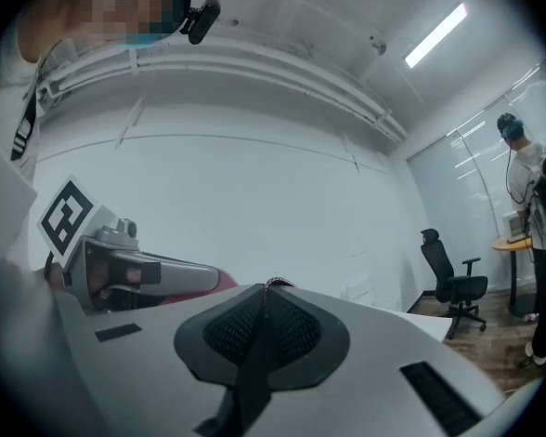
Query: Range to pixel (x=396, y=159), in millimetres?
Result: 2014 mm.
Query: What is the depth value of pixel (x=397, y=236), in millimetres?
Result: Its depth is about 1512 mm.
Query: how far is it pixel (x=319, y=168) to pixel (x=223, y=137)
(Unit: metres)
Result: Around 0.93 m, point to point.
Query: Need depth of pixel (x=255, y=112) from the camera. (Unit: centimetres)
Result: Maybe 123 cm.
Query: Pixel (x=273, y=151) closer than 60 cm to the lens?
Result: No
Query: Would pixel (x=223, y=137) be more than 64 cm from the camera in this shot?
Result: Yes
